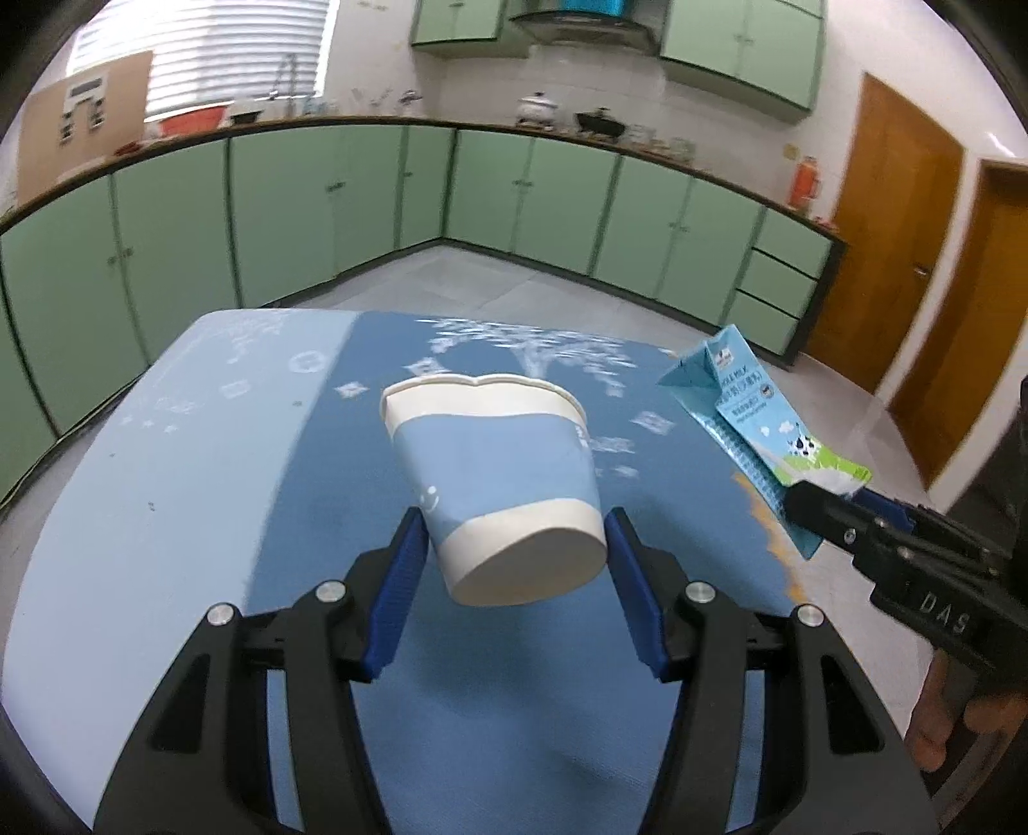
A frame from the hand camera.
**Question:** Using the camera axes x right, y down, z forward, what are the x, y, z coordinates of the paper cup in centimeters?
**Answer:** [-0.6, 1.2, 11.7]

